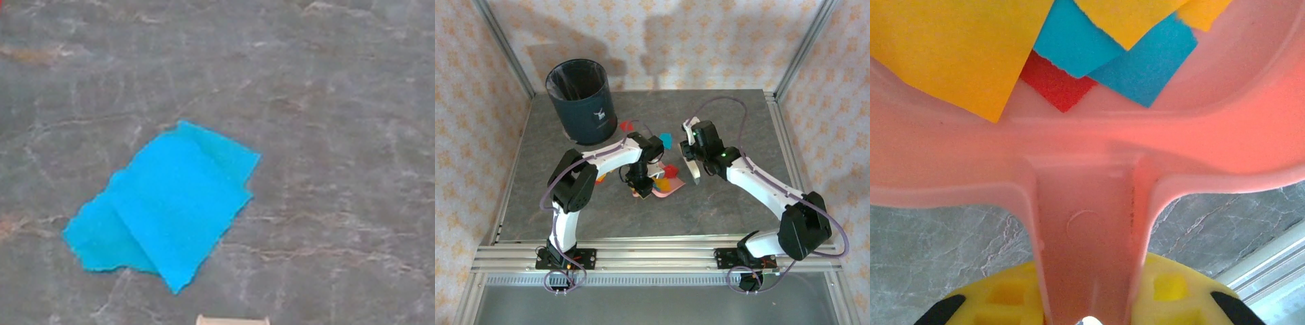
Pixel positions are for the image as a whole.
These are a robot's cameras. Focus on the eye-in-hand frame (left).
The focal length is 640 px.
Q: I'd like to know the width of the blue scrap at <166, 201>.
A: Approximately 5.9 cm
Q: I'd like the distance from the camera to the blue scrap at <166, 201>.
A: Approximately 29.7 cm
